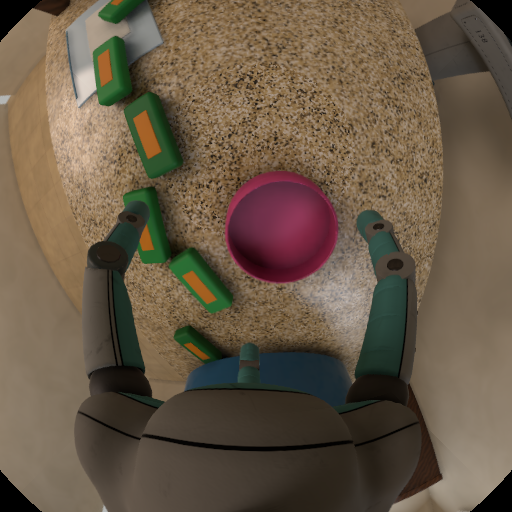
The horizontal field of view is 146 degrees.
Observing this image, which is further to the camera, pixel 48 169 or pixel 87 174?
pixel 48 169

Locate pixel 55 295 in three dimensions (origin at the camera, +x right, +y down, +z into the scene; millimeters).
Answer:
(-2043, 402, 1291)

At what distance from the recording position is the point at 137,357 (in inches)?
2.20

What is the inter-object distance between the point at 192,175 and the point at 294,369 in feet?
1.407

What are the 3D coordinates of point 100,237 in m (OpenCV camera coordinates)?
(-0.322, -0.038, 0.328)

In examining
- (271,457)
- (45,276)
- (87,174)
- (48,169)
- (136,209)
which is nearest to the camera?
(271,457)

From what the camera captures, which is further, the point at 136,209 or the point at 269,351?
the point at 269,351

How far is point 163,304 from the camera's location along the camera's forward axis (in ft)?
1.336

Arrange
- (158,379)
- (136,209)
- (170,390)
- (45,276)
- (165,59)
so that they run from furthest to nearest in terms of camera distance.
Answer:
(158,379), (170,390), (45,276), (165,59), (136,209)

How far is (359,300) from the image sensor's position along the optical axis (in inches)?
15.56

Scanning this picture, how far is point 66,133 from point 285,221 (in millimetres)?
473

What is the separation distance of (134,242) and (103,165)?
0.297m

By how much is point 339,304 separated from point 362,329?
0.135 metres

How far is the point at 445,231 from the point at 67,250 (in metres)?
2.729

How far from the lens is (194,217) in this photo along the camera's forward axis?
0.312m

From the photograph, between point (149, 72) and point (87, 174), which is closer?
point (149, 72)

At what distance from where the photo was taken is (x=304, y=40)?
0.168 m

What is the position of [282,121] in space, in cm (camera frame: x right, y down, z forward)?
(3.8, -19.1, 23.9)

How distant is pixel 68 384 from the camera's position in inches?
42.59

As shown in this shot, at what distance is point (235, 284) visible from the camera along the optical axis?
37.5 centimetres

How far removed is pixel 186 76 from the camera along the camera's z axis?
20.0 centimetres

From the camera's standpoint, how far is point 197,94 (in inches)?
8.55

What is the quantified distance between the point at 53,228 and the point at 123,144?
5.714 feet
